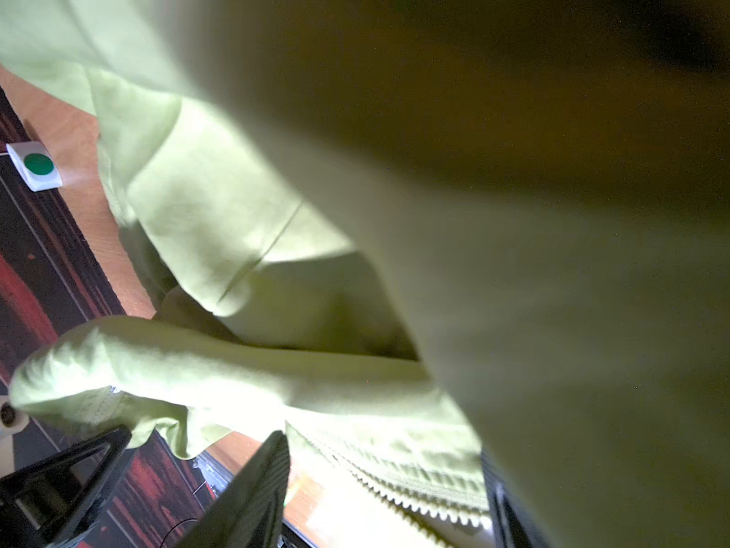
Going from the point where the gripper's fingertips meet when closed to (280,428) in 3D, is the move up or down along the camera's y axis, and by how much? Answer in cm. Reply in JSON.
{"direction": "down", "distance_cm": 3.7}

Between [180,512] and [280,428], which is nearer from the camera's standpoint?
[280,428]

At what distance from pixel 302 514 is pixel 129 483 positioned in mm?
435

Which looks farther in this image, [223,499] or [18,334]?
[18,334]

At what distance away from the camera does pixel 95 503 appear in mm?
284

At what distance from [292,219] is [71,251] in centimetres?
62.7

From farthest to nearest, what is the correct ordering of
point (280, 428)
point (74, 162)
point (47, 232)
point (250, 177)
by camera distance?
point (47, 232) > point (74, 162) > point (280, 428) > point (250, 177)

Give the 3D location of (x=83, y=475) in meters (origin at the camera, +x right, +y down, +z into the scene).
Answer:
(-0.244, 0.164, 0.282)

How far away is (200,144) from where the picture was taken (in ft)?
0.357

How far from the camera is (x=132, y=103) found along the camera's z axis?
11.6 centimetres

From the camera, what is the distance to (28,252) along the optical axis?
19.56 inches

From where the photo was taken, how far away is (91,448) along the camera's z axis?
0.283m

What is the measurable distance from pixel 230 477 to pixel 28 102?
0.597 m

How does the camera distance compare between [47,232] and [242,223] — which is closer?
[242,223]

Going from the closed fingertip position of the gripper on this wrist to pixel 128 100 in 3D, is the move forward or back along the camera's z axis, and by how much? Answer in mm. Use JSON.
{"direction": "forward", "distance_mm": 22}

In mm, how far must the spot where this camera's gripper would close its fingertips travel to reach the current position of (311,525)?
414

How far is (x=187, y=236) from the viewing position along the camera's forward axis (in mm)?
122

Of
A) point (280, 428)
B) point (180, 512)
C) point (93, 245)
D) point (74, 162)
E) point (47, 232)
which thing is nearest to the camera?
point (280, 428)

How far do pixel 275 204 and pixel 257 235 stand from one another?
14mm

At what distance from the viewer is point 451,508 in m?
0.115

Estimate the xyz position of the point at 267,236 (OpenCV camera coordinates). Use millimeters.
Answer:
(-35, -13, 112)

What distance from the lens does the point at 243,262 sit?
119mm

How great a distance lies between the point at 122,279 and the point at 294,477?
0.351 m

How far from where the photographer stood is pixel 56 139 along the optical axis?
368mm

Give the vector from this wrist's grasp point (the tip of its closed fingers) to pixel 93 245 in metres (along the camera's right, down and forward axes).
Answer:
(-0.401, -0.089, 0.377)

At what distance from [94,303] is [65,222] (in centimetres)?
13.4

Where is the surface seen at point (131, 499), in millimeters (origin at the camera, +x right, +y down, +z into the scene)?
(-455, 412, 628)
